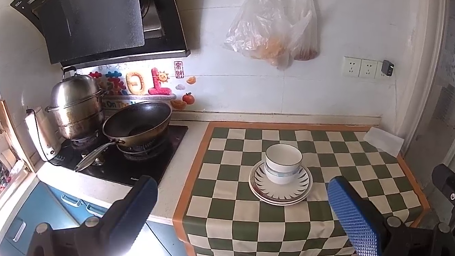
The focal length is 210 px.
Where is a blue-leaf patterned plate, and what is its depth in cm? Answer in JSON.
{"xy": [291, 193], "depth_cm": 60.8}
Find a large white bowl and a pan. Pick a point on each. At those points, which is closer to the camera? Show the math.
Large white bowl: at (282, 159), depth ≈ 61.4 cm
Pan: at (138, 123), depth ≈ 86.5 cm
Depths: 61.4 < 86.5
Closer to the camera: large white bowl
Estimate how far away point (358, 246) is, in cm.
7.4
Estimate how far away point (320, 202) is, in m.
0.60
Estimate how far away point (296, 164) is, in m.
0.58
